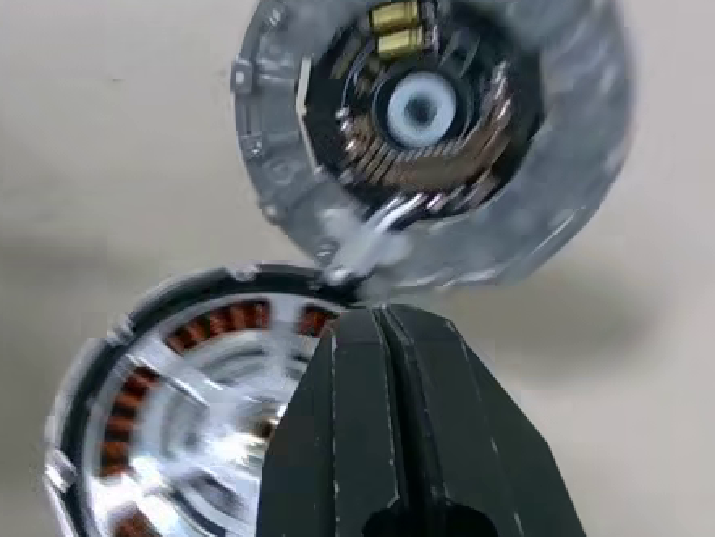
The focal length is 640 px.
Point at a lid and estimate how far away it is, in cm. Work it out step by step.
Location: (435, 115)
Opposite edges: (234, 102), (630, 77)
Size in pixels = √((630 - 234)² + (102 - 77)²) = 397 px
True size ≈ 8.5 cm
Distance from the camera = focal length × true size / size in pixels = 640 × 8.5 / 397 = 13.7 cm
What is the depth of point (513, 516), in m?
0.061
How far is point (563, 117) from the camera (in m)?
0.134
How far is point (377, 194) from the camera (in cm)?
15.0
